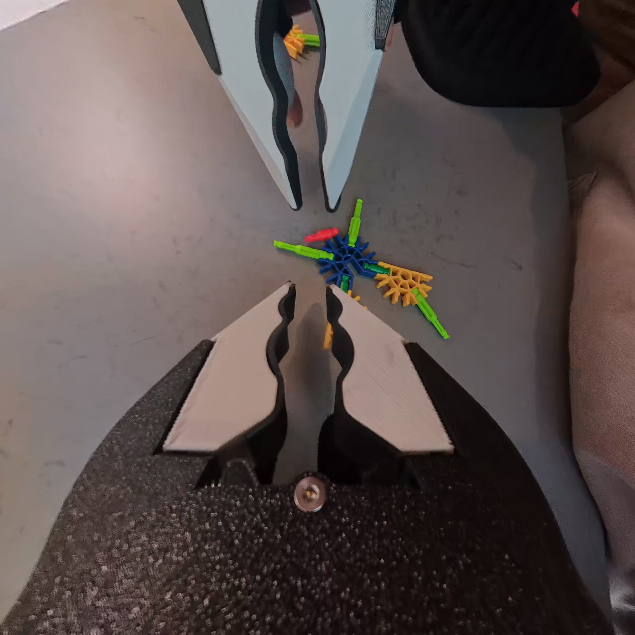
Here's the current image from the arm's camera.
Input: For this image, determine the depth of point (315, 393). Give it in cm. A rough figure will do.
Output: 16 cm
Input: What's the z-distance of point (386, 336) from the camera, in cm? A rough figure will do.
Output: 10 cm
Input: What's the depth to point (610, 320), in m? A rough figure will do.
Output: 0.16 m
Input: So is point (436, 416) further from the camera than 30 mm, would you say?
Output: yes
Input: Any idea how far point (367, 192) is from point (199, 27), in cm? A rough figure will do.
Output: 12 cm
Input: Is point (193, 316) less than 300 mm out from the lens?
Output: yes
